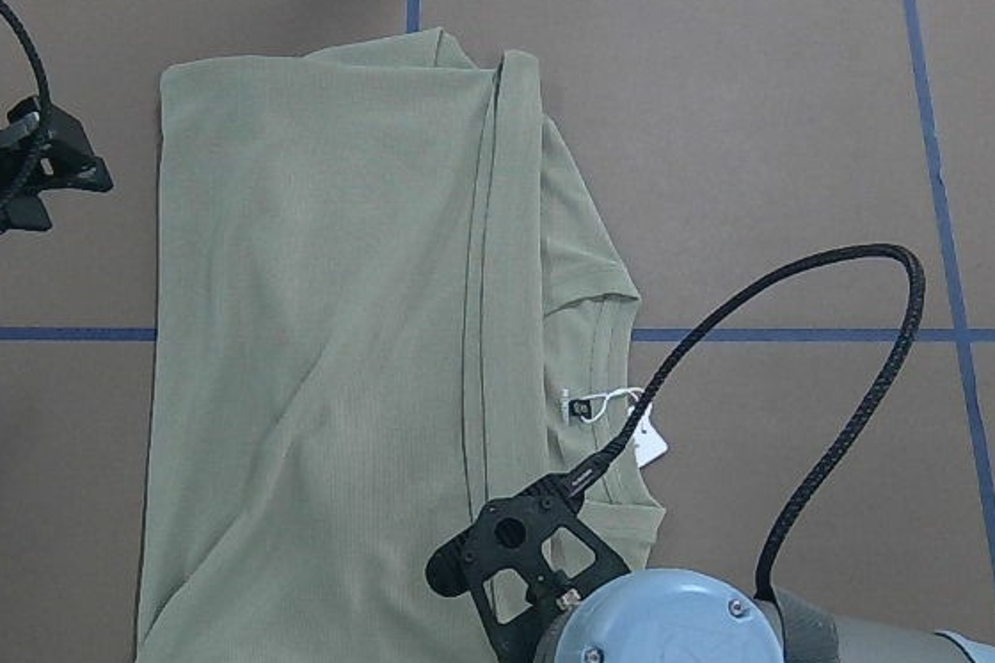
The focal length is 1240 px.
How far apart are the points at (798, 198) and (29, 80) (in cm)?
60.3
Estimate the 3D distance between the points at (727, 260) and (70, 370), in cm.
48.8
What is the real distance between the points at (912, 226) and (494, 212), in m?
0.315
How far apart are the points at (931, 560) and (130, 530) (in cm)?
54.6
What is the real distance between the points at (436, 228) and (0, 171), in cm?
34.5
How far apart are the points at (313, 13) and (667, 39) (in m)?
0.284
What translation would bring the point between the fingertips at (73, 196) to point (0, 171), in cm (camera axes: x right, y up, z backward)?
-0.7, -1.2, 10.9
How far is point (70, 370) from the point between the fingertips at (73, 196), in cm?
15.5
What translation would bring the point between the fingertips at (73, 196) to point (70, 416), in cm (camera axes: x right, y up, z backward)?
-3.1, -13.2, -9.7
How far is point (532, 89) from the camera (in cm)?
95.7
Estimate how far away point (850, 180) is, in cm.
94.7
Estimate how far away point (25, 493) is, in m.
0.854
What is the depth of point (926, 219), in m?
0.938
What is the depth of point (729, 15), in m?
1.002
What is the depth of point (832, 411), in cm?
88.5
